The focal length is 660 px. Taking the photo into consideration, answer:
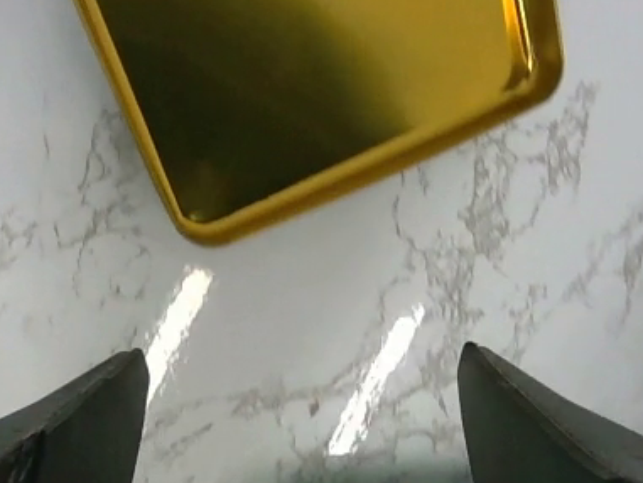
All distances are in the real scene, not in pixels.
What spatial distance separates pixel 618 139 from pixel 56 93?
9.85 inches

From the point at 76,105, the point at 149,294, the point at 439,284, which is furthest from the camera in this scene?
the point at 439,284

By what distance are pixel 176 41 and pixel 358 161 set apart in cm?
8.1

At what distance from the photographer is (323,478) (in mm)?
293

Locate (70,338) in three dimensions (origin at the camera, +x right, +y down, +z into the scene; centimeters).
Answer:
(-9.1, 3.5, 23.6)

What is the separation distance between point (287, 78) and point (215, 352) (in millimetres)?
108

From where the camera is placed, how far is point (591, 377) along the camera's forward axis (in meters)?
0.348

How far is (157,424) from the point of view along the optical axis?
25.6 cm

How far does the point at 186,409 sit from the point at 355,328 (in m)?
0.078

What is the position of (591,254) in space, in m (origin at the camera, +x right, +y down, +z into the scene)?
(0.133, 0.007, 0.329)

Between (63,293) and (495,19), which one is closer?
(63,293)

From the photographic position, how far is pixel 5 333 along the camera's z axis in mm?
227

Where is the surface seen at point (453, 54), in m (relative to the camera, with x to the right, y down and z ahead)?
(0.053, -0.074, 0.271)

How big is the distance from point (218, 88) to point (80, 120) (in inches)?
1.91

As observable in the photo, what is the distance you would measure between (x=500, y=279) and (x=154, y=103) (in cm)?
17.4

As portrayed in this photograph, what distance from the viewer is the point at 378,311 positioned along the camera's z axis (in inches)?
11.27

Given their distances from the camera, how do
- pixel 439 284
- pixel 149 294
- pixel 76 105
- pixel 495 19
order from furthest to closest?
pixel 439 284, pixel 495 19, pixel 149 294, pixel 76 105

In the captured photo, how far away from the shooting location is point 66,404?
10.5cm

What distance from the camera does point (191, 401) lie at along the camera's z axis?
0.852 ft

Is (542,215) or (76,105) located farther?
(542,215)

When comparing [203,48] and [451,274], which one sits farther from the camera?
[451,274]

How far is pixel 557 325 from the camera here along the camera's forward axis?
1.084 ft

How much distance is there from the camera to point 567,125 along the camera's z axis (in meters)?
0.306
